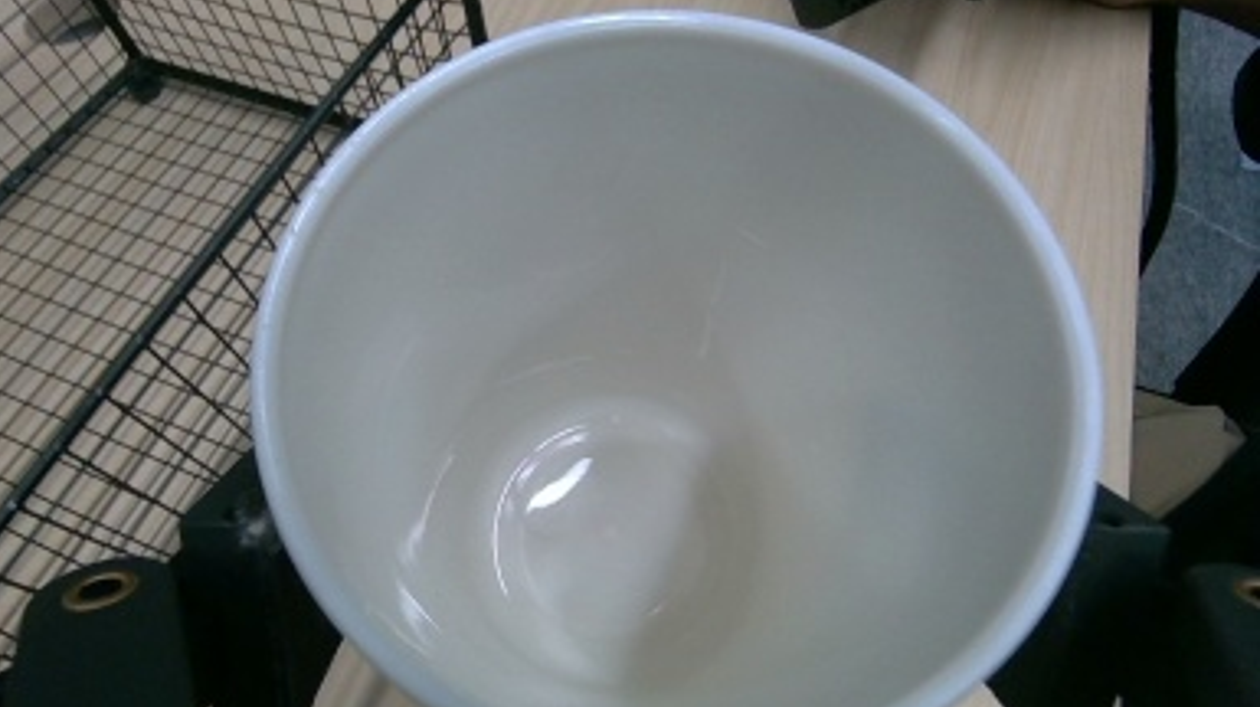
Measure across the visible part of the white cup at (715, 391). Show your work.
Actual span ≈ 6.4 cm
Edge pixels: (253, 391), (1101, 391)
Span in pixels = 1101 − 253 = 848 px
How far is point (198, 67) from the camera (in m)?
0.35
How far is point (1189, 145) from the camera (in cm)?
111.6
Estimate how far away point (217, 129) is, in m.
0.33
